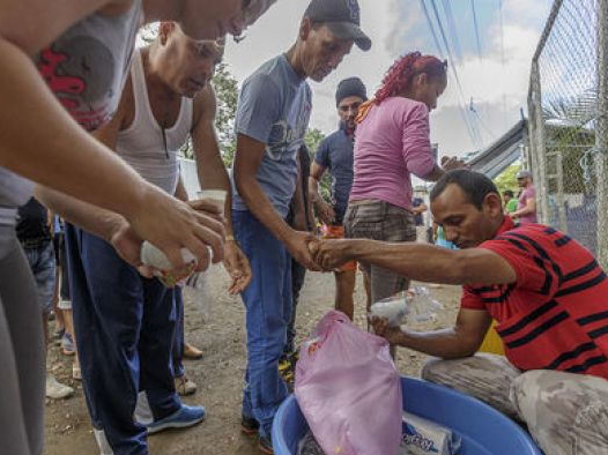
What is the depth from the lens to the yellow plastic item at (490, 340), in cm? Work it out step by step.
Edge pixels: (492, 321), (492, 353)
Physical size across the line of sight ≈ 16.8 cm
Size in the image = 353 − 321 = 32 px
Focal length ≈ 450 px
Distance = focal length × physical size ÷ size in the image = 450 × 16.8 ÷ 32 = 236.2 cm
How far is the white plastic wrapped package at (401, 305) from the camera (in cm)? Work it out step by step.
Edge pixels: (370, 317), (437, 300)
Physical size across the line of sight ≈ 29.0 cm
Size in the image = √((437 − 370)² + (317 − 300)²) = 69 px
Distance = focal length × physical size ÷ size in the image = 450 × 29.0 ÷ 69 = 189.1 cm
